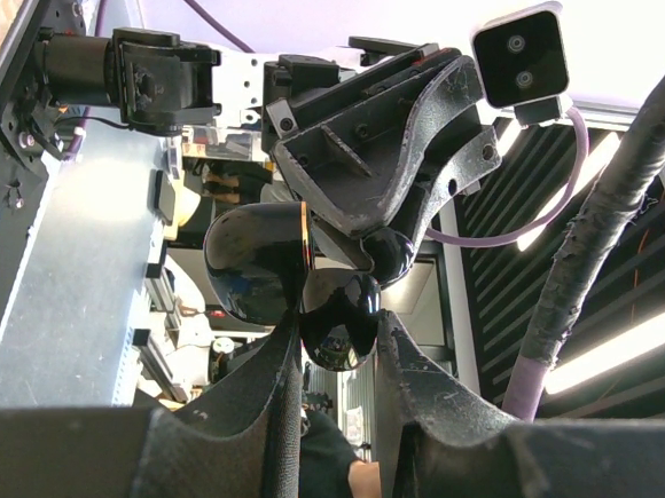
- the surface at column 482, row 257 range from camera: 432.9 cm
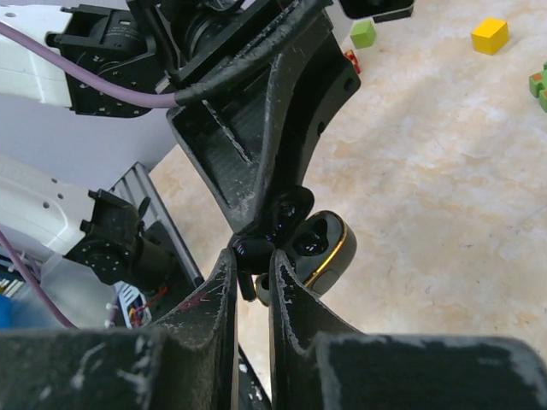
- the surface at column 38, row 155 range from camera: 64.9 cm
